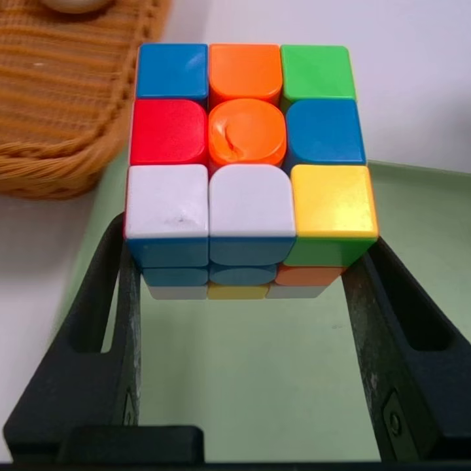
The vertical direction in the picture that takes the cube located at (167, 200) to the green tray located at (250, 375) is down.
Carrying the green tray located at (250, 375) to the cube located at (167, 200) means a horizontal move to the left in the frame.
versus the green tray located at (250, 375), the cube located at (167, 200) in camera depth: closer
